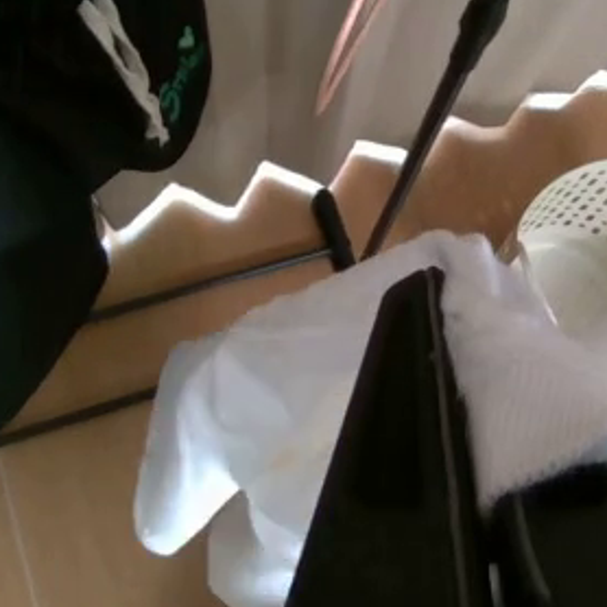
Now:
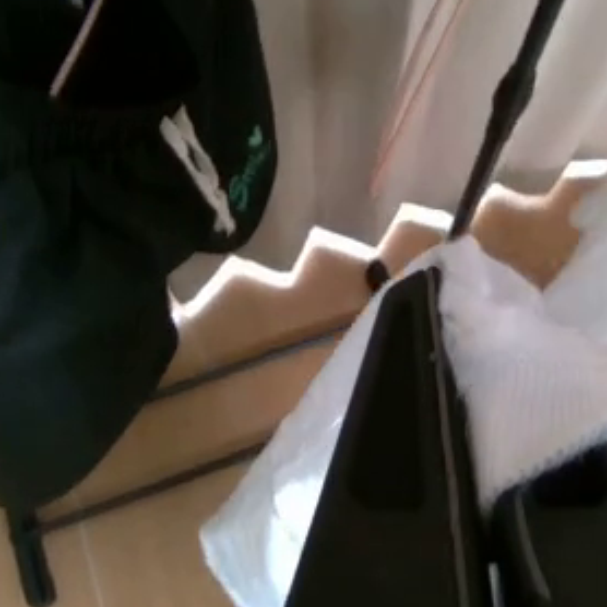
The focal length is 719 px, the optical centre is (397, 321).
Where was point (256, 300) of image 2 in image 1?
[196, 228]
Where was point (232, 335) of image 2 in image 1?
[168, 262]
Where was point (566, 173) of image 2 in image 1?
[524, 104]
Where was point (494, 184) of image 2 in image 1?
[451, 116]
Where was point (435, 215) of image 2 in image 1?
[392, 150]
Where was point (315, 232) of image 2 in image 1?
[264, 166]
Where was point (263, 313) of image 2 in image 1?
[203, 242]
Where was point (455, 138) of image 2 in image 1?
[414, 66]
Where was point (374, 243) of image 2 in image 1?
[327, 180]
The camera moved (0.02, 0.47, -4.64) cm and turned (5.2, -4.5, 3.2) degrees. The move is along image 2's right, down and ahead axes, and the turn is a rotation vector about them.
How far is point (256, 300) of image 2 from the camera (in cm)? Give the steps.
In image 1: (196, 228)
Lens distortion: small
Corrected for the turn = (196, 228) rotated by (-5.2, 4.5, -3.2) degrees = (254, 304)
Disparity in y = 304 − 300 = 4 px, too small to triangulate
Depth ≈ 144.4 cm
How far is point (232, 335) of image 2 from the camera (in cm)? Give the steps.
In image 1: (168, 262)
Lens distortion: small
Corrected for the turn = (168, 262) rotated by (-5.2, 4.5, -3.2) degrees = (228, 339)
Disparity in x = 228 − 232 = -4 px, too small to triangulate
Depth ≈ 141.1 cm
